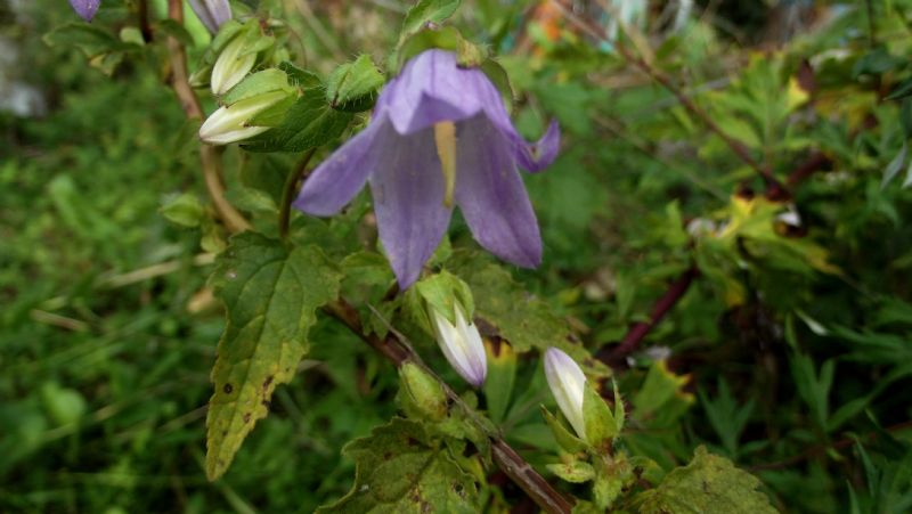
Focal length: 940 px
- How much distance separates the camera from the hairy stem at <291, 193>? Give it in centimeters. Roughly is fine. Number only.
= 15
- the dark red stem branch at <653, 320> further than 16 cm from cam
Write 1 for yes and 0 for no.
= 1
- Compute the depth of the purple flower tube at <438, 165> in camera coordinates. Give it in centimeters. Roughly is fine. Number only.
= 15
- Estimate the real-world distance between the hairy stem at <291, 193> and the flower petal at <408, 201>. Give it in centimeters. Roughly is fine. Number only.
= 2
